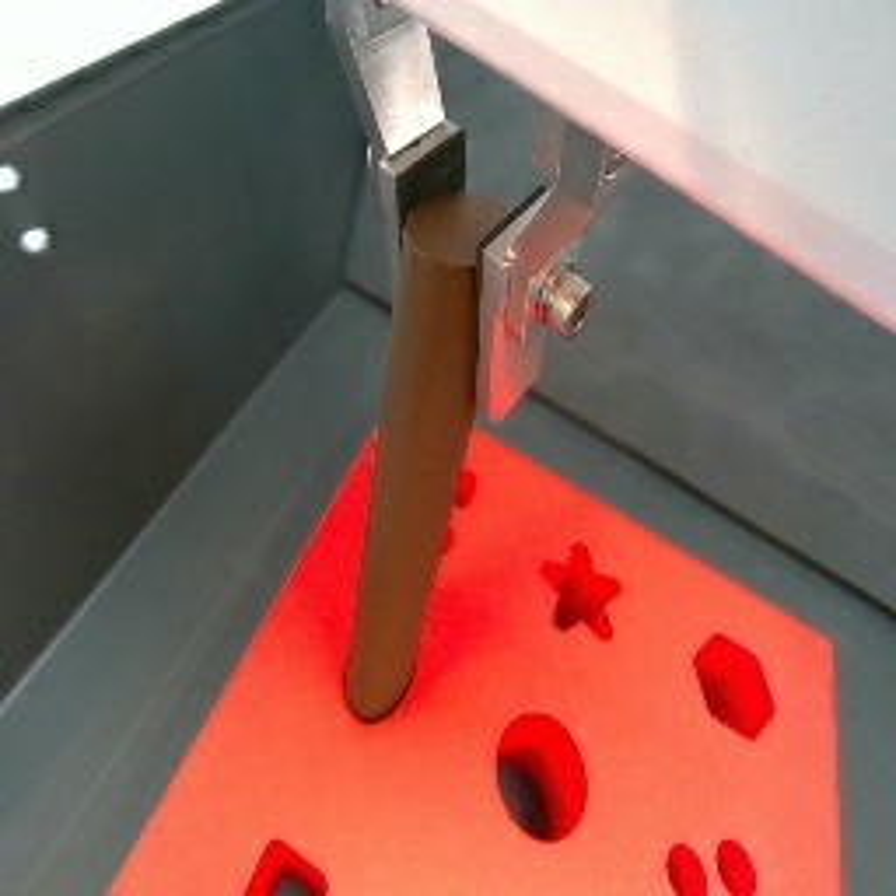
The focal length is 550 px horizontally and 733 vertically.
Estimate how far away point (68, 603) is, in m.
0.255
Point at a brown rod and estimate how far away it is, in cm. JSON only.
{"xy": [432, 376], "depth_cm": 12.3}
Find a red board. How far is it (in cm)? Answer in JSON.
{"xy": [677, 733], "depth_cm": 21.8}
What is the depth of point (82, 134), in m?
0.225
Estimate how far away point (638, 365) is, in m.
0.351
